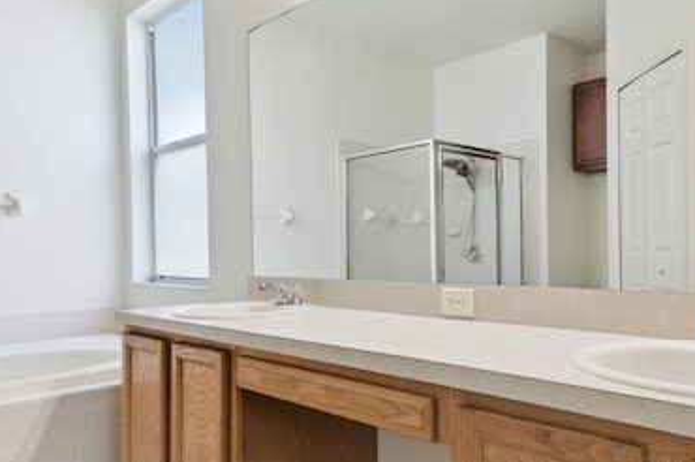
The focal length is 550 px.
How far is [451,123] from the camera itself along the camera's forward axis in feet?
5.30

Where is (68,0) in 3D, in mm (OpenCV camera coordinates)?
(-1447, -1216, 3382)

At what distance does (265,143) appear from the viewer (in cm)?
232

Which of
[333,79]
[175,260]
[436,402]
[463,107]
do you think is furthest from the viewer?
[175,260]

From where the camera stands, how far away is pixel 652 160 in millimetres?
1142

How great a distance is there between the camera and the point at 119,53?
3.53 meters

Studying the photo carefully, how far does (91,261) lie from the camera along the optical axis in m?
3.36

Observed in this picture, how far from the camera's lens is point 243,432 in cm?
151

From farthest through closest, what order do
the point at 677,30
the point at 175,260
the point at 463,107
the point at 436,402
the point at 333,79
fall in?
the point at 175,260
the point at 333,79
the point at 463,107
the point at 677,30
the point at 436,402

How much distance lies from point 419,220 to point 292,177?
0.67m

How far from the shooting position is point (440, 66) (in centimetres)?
166

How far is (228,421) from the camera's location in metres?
1.52

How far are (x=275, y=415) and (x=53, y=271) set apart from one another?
83.7 inches

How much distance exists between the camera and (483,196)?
150 cm

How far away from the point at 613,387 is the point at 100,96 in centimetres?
338

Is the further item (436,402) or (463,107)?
(463,107)

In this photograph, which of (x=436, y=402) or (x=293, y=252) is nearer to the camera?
(x=436, y=402)

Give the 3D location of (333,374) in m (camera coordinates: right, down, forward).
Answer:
(-0.02, 0.31, 1.20)

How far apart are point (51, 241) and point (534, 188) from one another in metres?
2.75

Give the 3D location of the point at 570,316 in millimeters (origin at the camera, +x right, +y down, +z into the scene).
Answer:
(554, 212, 1276)

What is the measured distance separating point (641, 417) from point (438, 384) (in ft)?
1.21

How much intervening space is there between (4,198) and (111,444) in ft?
4.85
